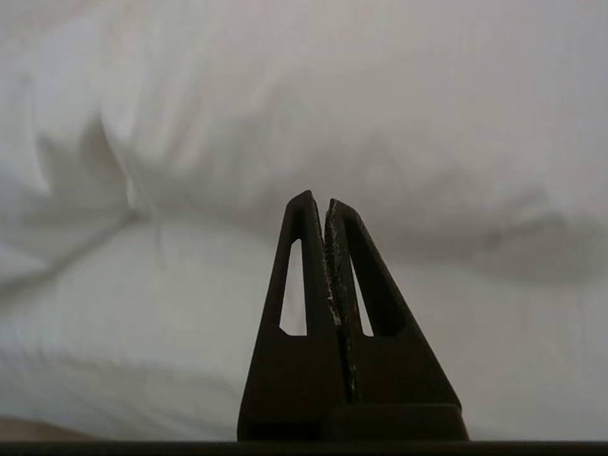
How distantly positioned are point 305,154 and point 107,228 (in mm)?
274

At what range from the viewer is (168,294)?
0.366 m

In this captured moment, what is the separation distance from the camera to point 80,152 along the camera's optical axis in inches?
11.66

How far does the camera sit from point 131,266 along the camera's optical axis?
1.274 feet

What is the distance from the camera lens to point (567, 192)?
0.707 ft

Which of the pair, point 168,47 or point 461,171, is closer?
point 461,171

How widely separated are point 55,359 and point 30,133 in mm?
227

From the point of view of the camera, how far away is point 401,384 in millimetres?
72

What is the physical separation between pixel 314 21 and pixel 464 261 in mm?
177

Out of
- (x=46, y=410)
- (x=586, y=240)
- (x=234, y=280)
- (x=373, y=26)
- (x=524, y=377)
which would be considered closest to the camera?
(x=373, y=26)

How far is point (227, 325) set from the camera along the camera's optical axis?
34.6 cm

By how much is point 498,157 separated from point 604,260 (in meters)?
0.146

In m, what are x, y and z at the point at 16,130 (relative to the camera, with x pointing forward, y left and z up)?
(0.305, 0.222, 0.075)

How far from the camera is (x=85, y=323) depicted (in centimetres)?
37.8

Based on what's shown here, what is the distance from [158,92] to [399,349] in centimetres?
22.2

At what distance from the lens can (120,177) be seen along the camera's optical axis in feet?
1.082

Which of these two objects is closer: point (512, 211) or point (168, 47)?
point (512, 211)

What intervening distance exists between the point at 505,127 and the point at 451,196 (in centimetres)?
4.3

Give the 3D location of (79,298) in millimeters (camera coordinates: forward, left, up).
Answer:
(389, 219, -69)

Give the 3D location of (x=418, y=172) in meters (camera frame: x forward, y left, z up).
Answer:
(0.221, -0.061, 0.030)

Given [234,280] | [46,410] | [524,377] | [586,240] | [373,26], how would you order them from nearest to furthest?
1. [373,26]
2. [586,240]
3. [524,377]
4. [234,280]
5. [46,410]

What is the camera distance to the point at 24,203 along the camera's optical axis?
32.9 centimetres
